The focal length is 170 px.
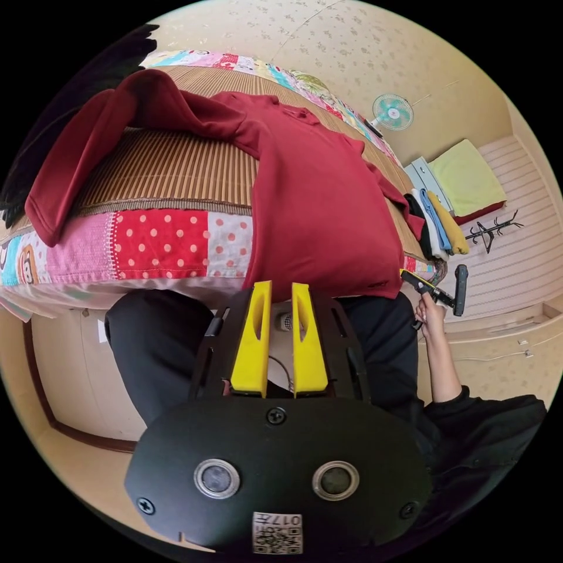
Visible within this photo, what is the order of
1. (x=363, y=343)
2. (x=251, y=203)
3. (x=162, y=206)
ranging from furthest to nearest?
(x=363, y=343) > (x=251, y=203) > (x=162, y=206)

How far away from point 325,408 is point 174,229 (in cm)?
23.9

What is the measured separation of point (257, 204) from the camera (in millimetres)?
217

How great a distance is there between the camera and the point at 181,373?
197 millimetres

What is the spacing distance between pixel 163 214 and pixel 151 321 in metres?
0.167

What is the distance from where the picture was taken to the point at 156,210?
0.168 m

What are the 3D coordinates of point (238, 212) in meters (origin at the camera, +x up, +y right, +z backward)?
(0.112, -0.066, -0.226)

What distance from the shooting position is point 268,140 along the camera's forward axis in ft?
0.788

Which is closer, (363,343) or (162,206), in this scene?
(162,206)

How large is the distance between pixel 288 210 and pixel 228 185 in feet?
0.352

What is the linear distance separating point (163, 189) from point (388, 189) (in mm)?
796

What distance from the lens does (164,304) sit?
25.2cm

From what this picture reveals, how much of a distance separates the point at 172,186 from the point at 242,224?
0.124 metres

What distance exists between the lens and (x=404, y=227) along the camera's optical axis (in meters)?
0.594

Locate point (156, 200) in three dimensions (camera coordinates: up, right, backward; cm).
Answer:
(11.8, -17.1, -16.6)

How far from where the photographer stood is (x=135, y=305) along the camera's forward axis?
0.704 ft

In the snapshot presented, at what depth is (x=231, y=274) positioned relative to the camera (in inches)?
9.85

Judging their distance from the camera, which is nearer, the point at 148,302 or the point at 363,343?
the point at 148,302

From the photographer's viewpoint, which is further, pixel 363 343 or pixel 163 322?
pixel 363 343

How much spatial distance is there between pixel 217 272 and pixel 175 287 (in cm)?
8.1

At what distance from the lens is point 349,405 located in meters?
0.048

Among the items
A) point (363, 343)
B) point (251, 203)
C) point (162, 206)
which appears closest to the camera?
point (162, 206)

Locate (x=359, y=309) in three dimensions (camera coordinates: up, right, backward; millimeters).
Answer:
(-82, 285, -573)
